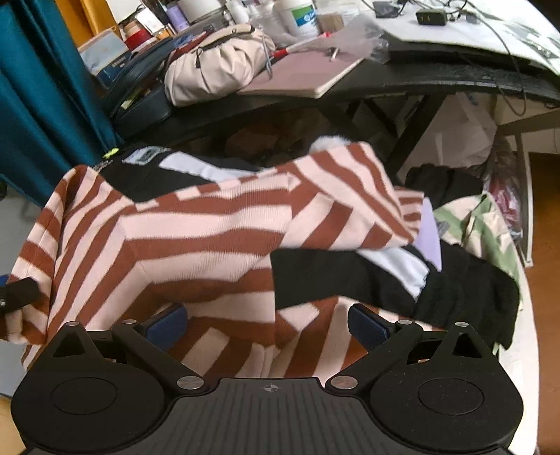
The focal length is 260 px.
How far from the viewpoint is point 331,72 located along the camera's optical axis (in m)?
0.324

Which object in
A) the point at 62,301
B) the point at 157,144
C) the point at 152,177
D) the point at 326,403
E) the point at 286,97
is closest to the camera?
the point at 326,403

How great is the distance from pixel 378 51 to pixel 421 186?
23.6 cm

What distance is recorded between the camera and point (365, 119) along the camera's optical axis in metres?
0.793

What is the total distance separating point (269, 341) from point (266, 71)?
457 mm

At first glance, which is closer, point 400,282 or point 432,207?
point 400,282

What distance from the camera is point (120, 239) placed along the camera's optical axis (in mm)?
151

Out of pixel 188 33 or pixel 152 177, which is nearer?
pixel 152 177

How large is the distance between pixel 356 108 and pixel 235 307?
85.6cm

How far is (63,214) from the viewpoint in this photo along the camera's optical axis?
0.592 feet

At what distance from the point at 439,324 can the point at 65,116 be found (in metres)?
0.638

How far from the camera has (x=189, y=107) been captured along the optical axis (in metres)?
0.453

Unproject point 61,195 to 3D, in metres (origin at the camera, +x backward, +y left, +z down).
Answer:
(-0.174, 0.181, -0.043)

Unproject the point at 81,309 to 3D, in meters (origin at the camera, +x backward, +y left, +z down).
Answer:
(-0.134, 0.121, 0.043)

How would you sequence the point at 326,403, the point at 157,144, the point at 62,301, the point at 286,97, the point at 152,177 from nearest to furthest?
the point at 326,403
the point at 62,301
the point at 152,177
the point at 286,97
the point at 157,144

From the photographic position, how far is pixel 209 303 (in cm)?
14.8

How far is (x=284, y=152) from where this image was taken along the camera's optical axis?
2.497ft

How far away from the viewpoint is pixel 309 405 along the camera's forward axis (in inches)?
1.91

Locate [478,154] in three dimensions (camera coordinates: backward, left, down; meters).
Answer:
(-0.555, -0.632, -0.267)

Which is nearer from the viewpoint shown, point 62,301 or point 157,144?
point 62,301

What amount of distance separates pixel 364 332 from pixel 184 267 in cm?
10.5

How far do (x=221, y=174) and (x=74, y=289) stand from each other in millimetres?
154

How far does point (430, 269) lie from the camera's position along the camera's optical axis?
0.174 metres
